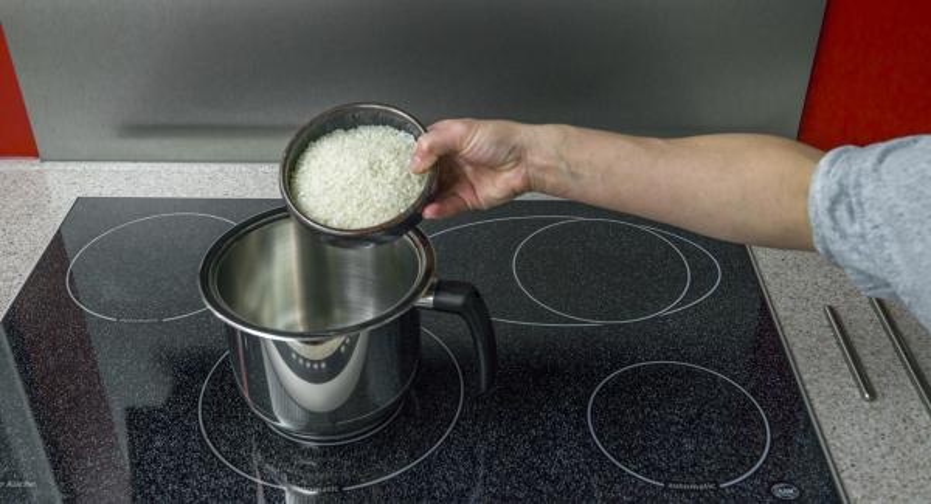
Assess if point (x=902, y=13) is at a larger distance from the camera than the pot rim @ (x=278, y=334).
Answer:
yes
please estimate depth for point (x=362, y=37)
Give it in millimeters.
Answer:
1303 millimeters
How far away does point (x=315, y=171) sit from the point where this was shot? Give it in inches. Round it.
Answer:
41 inches
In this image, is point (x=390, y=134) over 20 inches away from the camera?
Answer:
yes
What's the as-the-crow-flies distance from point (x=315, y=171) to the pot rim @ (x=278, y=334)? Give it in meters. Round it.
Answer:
0.14 meters
